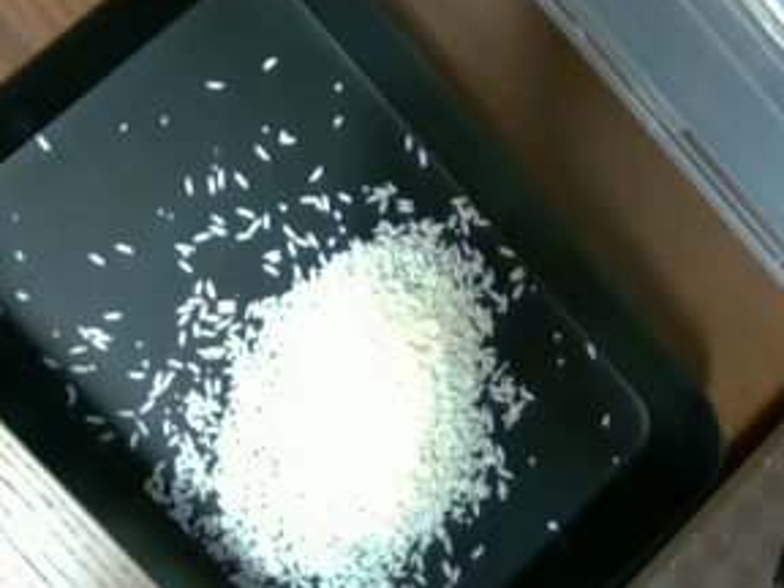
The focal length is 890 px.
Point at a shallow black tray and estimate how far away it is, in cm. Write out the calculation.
Location: (53, 170)
Endpoints: (107, 526), (498, 155)
Apparent span = √((498 - 107)² + (526 - 155)²) = 539 px
Physical span ≈ 20.1 cm
Distance from the camera = focal length · physical span / apparent span = 890 · 20.1 / 539 = 33.2 cm
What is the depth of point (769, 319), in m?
0.37
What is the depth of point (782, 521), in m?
0.37
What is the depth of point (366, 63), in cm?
34.2
